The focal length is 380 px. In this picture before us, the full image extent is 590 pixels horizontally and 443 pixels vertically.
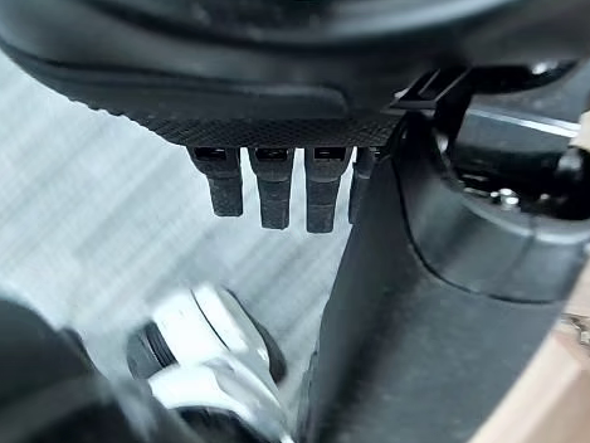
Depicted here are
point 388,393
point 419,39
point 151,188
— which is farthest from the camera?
point 151,188

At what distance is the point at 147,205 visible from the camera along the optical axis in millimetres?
642

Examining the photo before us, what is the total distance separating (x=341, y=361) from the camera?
0.072 metres

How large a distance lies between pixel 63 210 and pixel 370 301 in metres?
0.686

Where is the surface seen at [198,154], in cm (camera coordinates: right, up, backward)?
(-3.1, 2.2, -12.2)

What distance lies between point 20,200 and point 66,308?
19.0 cm

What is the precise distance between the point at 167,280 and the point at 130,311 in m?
0.081

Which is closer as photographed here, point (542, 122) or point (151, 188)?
point (542, 122)

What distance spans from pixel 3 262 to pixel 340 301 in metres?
0.726

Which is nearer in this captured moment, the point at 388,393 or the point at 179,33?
the point at 179,33

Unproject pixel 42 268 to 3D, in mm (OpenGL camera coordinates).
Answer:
(-411, -76, -626)

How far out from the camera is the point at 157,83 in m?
0.052

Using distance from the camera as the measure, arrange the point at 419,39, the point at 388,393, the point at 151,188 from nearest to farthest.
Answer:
1. the point at 419,39
2. the point at 388,393
3. the point at 151,188

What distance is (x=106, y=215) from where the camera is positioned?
0.634 m

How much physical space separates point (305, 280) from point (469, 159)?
653 mm

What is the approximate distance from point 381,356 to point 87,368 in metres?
0.071

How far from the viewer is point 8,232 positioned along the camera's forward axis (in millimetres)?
615

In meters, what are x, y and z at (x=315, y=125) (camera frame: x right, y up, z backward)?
(0.004, 0.019, -0.074)

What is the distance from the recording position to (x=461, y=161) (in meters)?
0.054

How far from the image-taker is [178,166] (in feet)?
2.132

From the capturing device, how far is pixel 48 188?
2.038ft

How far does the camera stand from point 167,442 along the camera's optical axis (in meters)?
0.093
